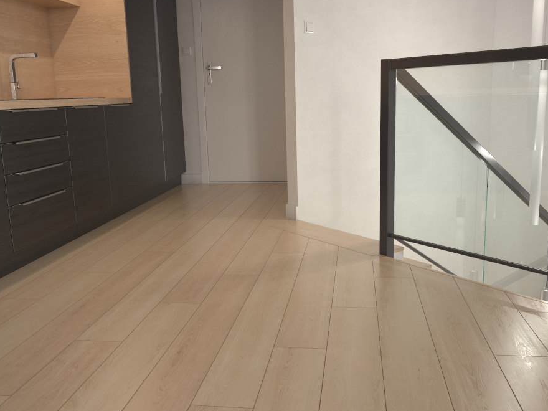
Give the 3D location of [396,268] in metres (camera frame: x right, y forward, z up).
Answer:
(0.60, 2.68, -0.30)

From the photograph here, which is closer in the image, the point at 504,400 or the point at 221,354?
the point at 504,400

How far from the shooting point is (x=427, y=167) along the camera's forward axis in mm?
2617

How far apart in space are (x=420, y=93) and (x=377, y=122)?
4.95 feet

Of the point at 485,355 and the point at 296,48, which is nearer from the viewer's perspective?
the point at 485,355

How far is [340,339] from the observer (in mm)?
1926

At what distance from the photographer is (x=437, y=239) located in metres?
2.63

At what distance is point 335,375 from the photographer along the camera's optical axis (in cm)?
169

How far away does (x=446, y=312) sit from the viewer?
2.13m

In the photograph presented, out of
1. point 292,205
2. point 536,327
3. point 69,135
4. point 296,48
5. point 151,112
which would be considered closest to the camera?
point 536,327

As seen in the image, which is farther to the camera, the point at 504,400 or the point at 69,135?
the point at 69,135

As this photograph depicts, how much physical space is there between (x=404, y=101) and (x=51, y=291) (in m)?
1.87

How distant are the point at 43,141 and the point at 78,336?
1374 mm

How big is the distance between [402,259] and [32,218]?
1.99 m

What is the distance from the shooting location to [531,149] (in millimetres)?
2191

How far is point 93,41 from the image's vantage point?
4.10 meters

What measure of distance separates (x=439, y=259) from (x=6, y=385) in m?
2.34

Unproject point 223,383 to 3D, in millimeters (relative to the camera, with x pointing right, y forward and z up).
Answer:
(-151, 1658, -533)

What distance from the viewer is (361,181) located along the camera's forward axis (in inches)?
161

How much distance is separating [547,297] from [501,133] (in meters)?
1.67

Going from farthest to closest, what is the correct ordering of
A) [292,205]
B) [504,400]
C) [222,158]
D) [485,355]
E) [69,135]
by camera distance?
[222,158] → [292,205] → [69,135] → [485,355] → [504,400]

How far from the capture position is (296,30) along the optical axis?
3.53 m

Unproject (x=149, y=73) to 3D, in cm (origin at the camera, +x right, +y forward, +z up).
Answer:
(-101, 449, 107)
